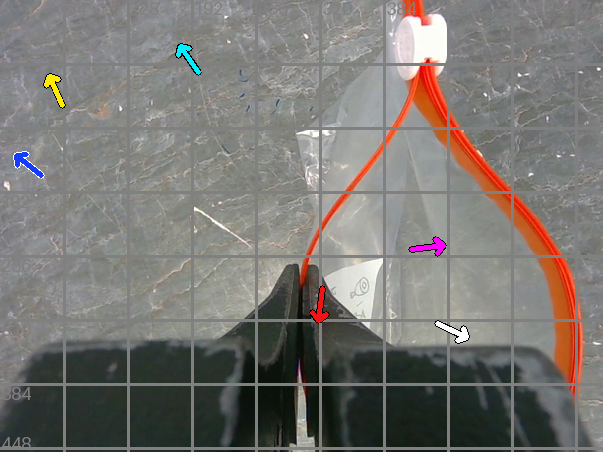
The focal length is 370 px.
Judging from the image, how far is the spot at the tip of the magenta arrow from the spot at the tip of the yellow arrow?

approximately 41.3 cm

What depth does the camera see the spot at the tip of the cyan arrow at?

approximately 34.7 cm

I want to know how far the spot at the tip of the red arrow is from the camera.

approximately 9.0 cm

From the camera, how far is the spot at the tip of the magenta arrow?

approximately 30.9 cm

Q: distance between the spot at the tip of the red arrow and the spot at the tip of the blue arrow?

approximately 41.8 cm

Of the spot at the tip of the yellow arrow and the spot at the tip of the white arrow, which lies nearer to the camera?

the spot at the tip of the white arrow

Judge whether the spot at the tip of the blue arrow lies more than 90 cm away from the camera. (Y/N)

N

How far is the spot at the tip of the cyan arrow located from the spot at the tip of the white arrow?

approximately 36.8 cm

